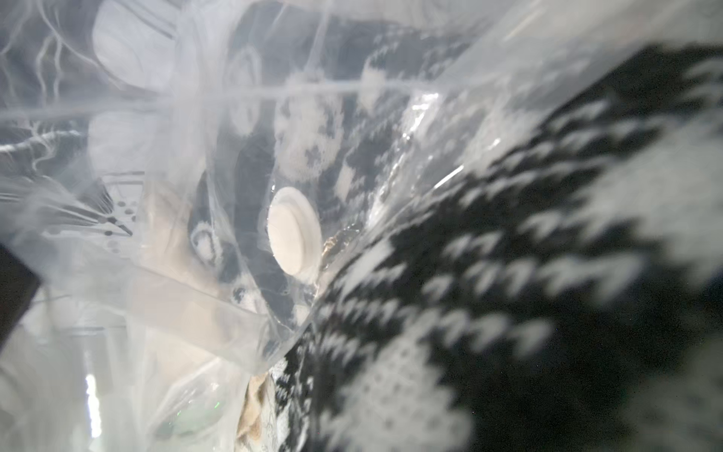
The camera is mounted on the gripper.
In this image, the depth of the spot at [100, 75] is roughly 0.41 metres.
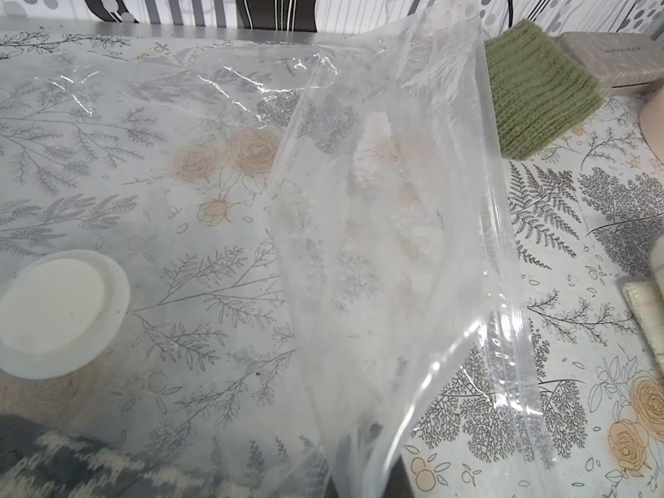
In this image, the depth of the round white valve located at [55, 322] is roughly 0.22 metres.
